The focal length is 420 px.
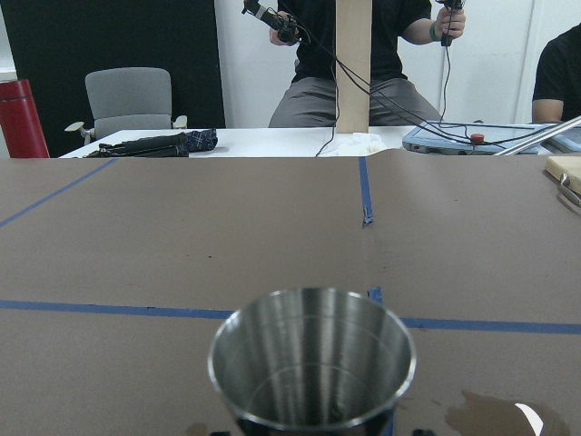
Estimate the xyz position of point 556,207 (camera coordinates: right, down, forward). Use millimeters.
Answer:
(283, -14, 448)

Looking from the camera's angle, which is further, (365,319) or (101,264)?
(101,264)

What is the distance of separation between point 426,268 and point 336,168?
28.0cm

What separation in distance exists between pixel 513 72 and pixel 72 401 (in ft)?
8.612

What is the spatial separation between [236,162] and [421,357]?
46.3 centimetres

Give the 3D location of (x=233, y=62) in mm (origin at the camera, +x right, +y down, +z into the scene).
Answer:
(-324, -894, 2387)

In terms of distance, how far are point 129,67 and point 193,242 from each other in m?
2.169

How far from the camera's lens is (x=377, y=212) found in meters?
0.457

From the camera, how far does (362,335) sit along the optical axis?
4.64 inches

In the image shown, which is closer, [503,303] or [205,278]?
[503,303]

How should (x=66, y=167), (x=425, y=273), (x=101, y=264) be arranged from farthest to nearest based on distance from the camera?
(x=66, y=167)
(x=101, y=264)
(x=425, y=273)

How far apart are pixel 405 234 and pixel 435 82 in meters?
2.228

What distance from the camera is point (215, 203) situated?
19.71 inches

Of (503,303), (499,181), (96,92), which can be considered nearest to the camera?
(503,303)

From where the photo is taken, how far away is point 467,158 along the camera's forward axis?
617 mm

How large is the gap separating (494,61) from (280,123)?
5.076ft

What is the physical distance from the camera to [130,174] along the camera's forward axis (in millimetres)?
619

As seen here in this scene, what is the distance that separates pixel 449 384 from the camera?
23.7 centimetres

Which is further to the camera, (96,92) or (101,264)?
(96,92)

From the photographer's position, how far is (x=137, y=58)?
2.299m

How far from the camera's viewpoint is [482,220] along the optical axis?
42.9 centimetres

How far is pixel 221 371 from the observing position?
104 mm

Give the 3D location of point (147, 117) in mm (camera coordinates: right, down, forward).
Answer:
(-784, -561, 2306)
